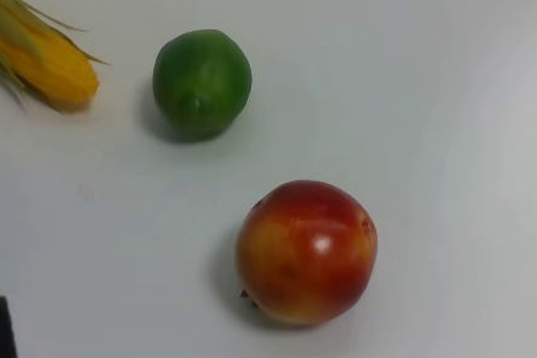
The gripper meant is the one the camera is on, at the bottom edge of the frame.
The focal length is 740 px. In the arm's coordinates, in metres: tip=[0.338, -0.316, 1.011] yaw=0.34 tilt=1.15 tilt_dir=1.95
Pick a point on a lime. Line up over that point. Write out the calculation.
Lime: pixel (202, 79)
Where the gripper would land: below the image
Offset right in the image ≈ -0.077 m
Offset up in the image ≈ 0.305 m
Image right, in the arm's axes = (cos(yaw), sin(yaw)) = (cos(0.34), sin(0.34)) = (0.943, 0.333)
Image up, in the arm's axes = (-sin(yaw), cos(yaw)) = (-0.333, 0.943)
Move = offset right * image right + offset up * image up = -0.077 * (0.943, 0.333) + 0.305 * (-0.333, 0.943) = (-0.174, 0.262) m
Target = tip + move = (0.338, -0.316) + (-0.174, 0.262) = (0.164, -0.054) m
Distance to move = sqrt((-0.174)^2 + 0.262^2) = 0.315 m
Lined up to begin with (within 0.02 m)? 0.315 >= 0.02, so no
